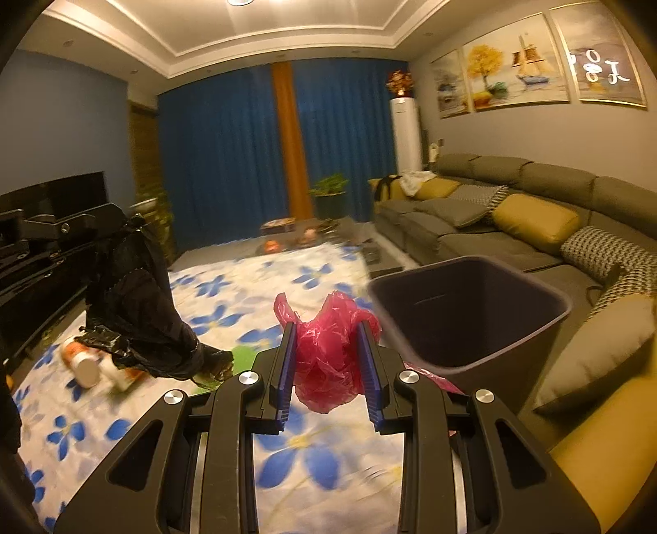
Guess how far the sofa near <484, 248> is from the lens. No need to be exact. ~1.2 meters
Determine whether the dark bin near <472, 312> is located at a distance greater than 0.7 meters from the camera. No
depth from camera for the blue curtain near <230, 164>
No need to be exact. ~2.9 meters
